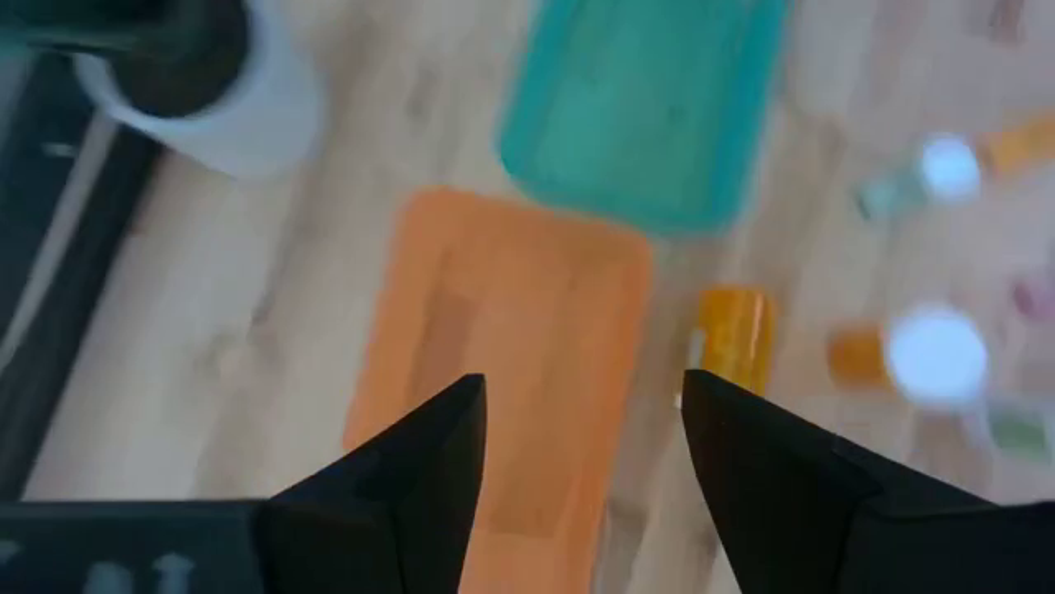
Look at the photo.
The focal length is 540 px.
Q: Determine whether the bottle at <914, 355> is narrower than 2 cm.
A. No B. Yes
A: A. No
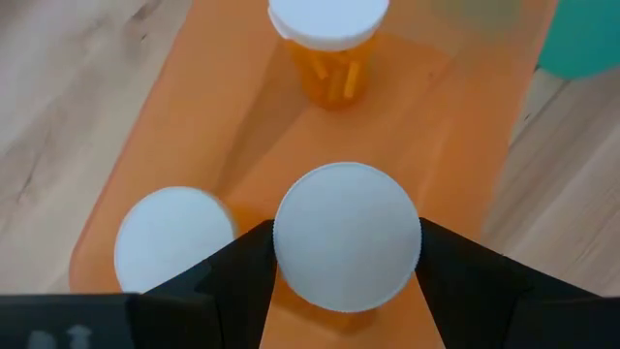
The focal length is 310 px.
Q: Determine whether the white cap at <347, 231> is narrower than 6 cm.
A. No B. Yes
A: B. Yes
